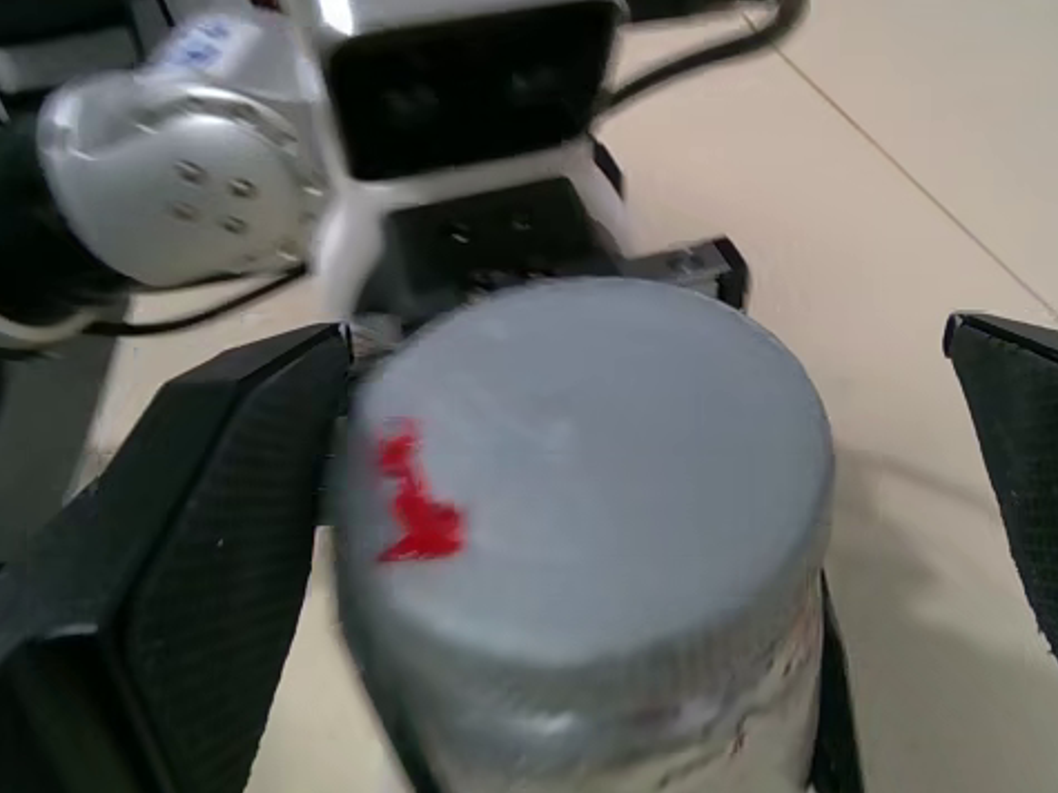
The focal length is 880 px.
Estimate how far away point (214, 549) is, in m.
0.065
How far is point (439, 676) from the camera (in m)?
0.072
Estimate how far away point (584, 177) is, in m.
0.158
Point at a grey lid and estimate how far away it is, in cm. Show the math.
Pixel: (624, 437)
Edges: (339, 494), (829, 494)
Apparent size = 829 − 339 = 490 px
True size ≈ 4.6 cm
Depth = focal length × true size ÷ apparent size = 880 × 4.6 ÷ 490 = 8.3 cm
